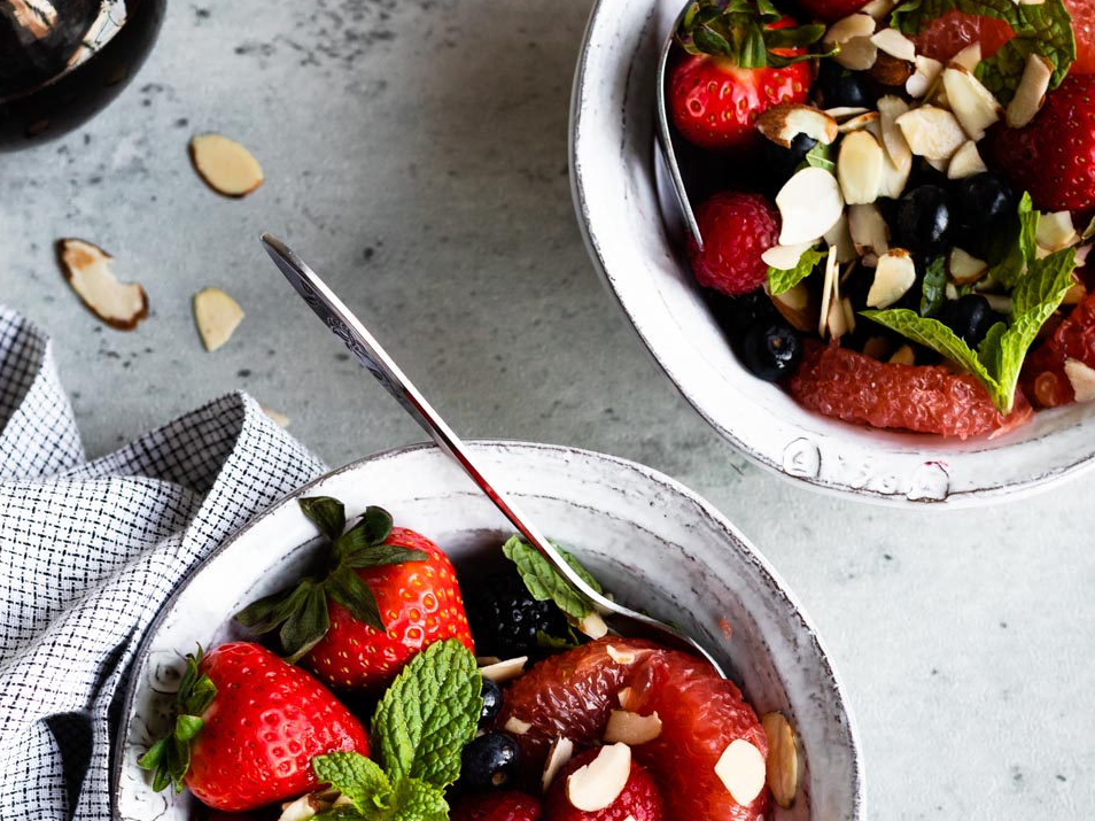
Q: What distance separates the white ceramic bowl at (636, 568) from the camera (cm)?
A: The depth is 58 cm.
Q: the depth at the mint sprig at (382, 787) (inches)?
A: It's about 21 in away.
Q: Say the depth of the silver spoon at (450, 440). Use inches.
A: The depth is 22 in.
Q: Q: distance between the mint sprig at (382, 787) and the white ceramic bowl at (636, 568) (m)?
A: Approximately 0.08 m.
